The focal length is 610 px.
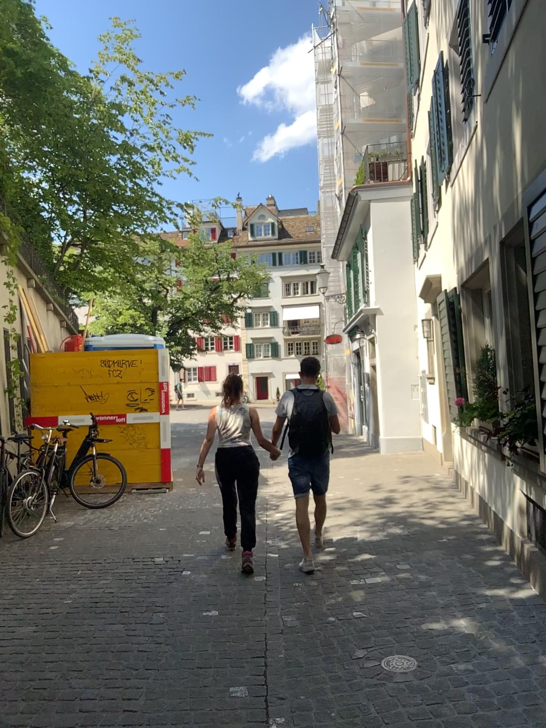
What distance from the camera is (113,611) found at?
4.09m

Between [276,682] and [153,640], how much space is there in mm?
901

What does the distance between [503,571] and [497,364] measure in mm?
1551

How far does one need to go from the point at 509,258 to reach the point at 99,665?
3.64 meters

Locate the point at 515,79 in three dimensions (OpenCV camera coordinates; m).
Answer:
(1.49, -1.75, 3.78)

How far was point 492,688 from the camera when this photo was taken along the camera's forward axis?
2.83 metres

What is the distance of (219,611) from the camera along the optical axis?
4.04 metres

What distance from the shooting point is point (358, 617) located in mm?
3807

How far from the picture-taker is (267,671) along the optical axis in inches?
126

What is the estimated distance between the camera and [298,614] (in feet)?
12.9

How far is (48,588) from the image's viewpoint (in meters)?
4.59

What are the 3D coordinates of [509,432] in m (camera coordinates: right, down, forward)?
(1.59, 0.48, 4.12)

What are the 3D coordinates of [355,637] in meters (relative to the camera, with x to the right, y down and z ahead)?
(0.47, 1.59, 3.52)

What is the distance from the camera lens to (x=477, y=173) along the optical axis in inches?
193

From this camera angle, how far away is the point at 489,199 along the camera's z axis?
4559 mm
